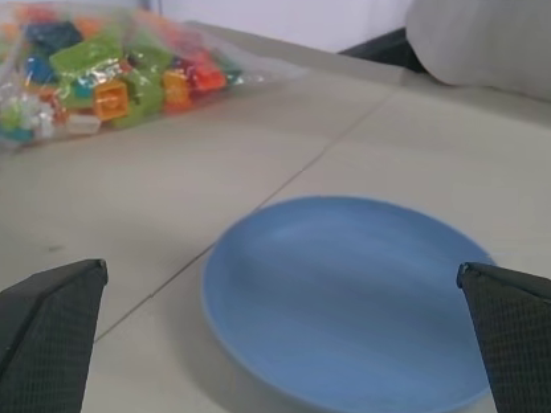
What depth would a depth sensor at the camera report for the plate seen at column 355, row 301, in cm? 31.9 centimetres.
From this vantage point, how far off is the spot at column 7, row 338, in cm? Approximately 6.4 centimetres.
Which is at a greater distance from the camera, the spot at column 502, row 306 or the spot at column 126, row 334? The spot at column 126, row 334 is farther.
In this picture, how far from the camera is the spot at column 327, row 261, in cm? The spot at column 327, row 261 sits about 34.9 centimetres away.
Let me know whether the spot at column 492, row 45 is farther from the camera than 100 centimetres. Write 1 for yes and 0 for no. 0
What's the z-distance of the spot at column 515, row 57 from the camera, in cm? Close to 62.5 centimetres.
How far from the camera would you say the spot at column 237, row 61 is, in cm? It's 62.4 centimetres away.
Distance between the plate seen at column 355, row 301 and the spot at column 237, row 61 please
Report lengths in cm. Best guess: 39.3 centimetres.
